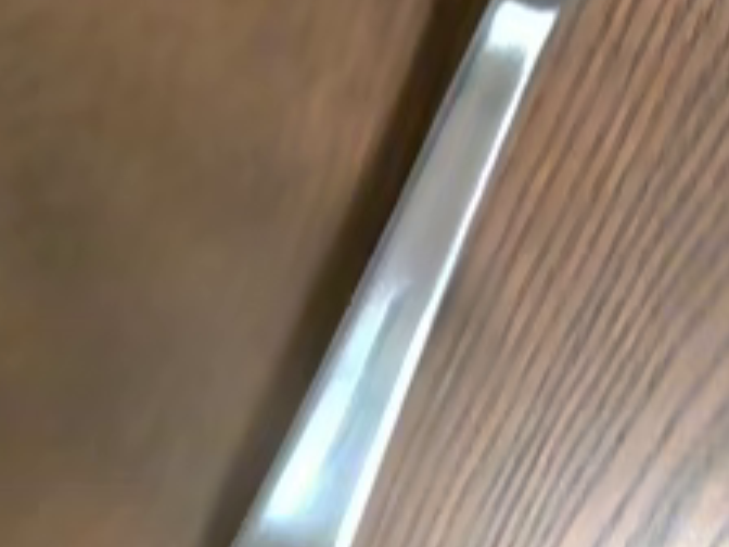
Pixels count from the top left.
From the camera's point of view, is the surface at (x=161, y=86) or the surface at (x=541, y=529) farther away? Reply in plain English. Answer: The surface at (x=541, y=529) sits farther back.
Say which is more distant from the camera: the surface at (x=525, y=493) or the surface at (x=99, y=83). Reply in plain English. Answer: The surface at (x=525, y=493) lies farther out.
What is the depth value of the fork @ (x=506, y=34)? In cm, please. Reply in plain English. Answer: Roughly 12.4 cm.
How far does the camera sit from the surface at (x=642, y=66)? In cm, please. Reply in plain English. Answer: Looks like 12.5 cm.
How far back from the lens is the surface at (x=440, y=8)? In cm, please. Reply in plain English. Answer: Around 12.3 cm.
